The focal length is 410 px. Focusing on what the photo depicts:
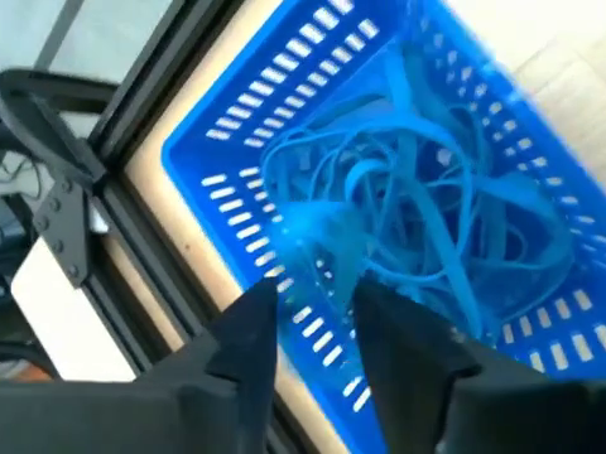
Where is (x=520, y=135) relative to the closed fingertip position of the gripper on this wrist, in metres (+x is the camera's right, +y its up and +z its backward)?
(0.060, 0.047, -0.013)

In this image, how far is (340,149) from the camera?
6.18 inches

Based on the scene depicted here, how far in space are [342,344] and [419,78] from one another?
0.11 meters

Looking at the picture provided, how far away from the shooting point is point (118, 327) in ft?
0.85

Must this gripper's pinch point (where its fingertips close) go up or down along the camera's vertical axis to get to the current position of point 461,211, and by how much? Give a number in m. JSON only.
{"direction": "up", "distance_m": 0.026}

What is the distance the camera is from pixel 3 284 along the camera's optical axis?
181.1 cm

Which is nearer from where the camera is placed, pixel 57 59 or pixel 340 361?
pixel 340 361

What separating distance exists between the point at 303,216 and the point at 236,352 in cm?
11.1

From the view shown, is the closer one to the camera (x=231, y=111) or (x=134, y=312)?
(x=231, y=111)

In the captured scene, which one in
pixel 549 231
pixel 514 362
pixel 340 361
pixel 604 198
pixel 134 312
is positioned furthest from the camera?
pixel 134 312

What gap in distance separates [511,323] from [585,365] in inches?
1.60

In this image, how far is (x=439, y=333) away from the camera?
7.4cm

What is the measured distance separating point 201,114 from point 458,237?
0.10 meters

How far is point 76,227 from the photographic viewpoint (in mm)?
254

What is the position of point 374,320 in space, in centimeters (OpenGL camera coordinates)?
(1.5, -2.0, -8.9)

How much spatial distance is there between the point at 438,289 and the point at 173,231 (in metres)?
0.16

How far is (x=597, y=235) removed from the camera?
0.12m

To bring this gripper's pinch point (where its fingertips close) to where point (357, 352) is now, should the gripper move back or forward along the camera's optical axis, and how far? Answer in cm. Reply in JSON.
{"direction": "forward", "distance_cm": 6.3}

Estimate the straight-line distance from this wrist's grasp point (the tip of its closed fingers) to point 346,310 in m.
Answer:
0.07

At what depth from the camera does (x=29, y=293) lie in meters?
0.34

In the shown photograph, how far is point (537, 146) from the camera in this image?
0.385 ft

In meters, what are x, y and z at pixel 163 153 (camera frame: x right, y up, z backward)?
(-0.058, 0.031, -0.166)

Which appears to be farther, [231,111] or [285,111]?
[285,111]

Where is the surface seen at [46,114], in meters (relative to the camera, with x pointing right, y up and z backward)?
(-0.157, 0.069, -0.239)

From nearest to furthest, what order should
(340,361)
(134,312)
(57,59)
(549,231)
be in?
(549,231) → (340,361) → (134,312) → (57,59)

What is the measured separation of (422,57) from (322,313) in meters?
0.11

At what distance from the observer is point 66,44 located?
1.54 m
